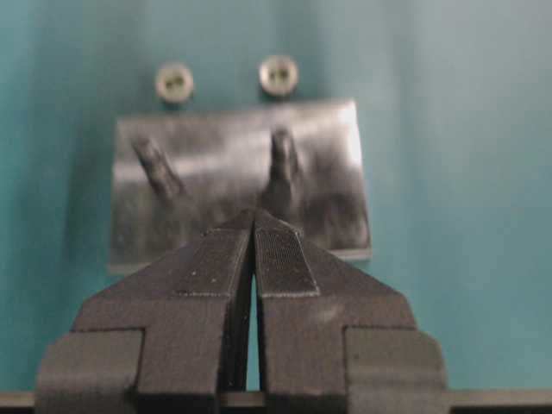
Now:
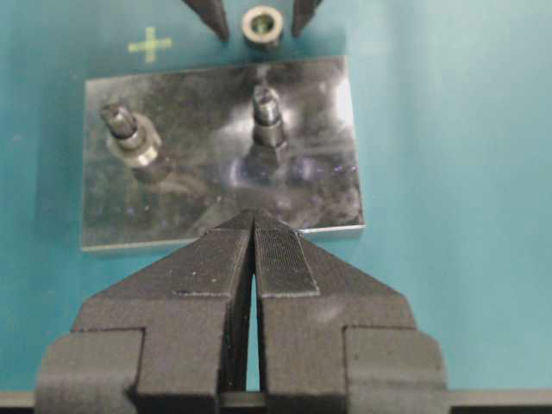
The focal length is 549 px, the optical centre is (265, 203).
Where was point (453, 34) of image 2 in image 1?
[450, 87]
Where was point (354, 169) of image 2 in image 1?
[362, 202]
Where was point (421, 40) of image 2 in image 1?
[422, 91]
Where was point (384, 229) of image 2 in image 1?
[389, 260]
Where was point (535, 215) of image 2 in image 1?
[530, 249]
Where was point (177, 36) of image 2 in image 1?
[200, 85]
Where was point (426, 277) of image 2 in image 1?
[430, 305]
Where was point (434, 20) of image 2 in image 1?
[433, 75]
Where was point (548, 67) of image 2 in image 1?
[537, 117]
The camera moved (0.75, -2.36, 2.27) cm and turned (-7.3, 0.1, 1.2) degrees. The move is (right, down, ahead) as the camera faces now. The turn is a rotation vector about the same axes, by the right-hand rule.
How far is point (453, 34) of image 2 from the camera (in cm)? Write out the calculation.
In image 1: (450, 87)
Lens distortion: small
With the camera's turn undone = (450, 87) rotated by (7.3, -0.1, -1.2) degrees = (452, 8)
Shift in y = 8 - 34 = -26 px
Pixels from centre = 8 - 203 = -195 px
Depth = (focal length × move down - pixels from centre × move ahead) / shift = (549 × (-2.36) - (-195) × 2.27) / (-26) = (-1295.64 - (-442.65)) / (-26) = -852.99 / (-26) = 32.8 cm
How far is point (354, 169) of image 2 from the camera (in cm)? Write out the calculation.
In image 1: (362, 202)
Lens distortion: small
With the camera's turn undone = (362, 202) rotated by (7.3, -0.1, -1.2) degrees = (361, 130)
Shift in y = 130 - 169 = -39 px
Pixels from centre = 130 - 203 = -73 px
Depth = (focal length × move down - pixels from centre × move ahead) / shift = (549 × (-2.36) - (-73) × 2.27) / (-39) = (-1295.64 - (-165.71)) / (-39) = -1129.93 / (-39) = 29.0 cm
